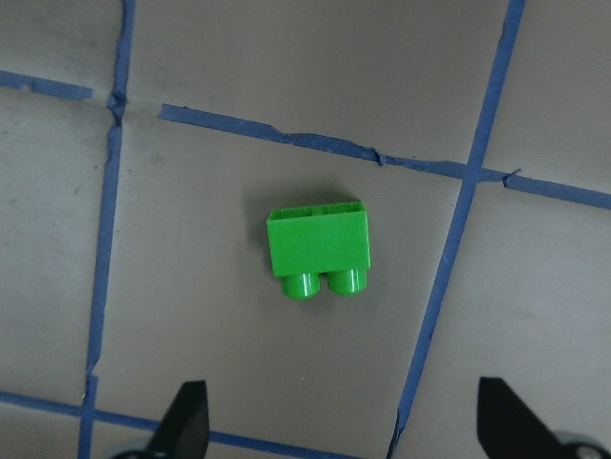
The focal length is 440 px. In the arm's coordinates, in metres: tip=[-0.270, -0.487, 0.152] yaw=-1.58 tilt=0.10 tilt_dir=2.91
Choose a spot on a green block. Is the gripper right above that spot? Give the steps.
Green block: pixel (315, 239)
Spot straight below the gripper: (331, 282)
Error right in the picture ~ -0.009 m
Error up in the picture ~ 0.030 m
Picture right, in the arm's axes = (cos(yaw), sin(yaw)) = (cos(-1.58), sin(-1.58)) = (-0.009, -1.000)
Picture up, in the arm's axes = (-sin(yaw), cos(yaw)) = (1.000, -0.009)
Move = error right * picture right + error up * picture up = -0.009 * (-0.009, -1.000) + 0.030 * (1.000, -0.009) = (0.030, 0.009) m
Target = tip + move = (-0.270, -0.487) + (0.030, 0.009) = (-0.240, -0.478) m
Distance to move = sqrt(0.030**2 + 0.009**2) = 0.031 m
Lined up (within 0.02 m)? 0.031 >= 0.02, so no
